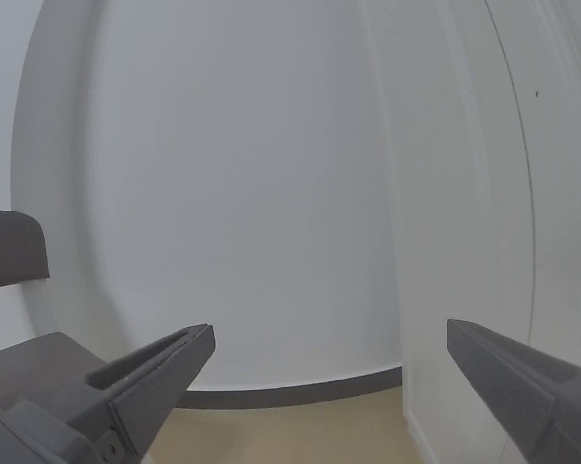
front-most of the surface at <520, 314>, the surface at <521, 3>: the surface at <521, 3>
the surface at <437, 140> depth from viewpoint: 28.9 cm
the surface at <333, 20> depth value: 66.5 cm
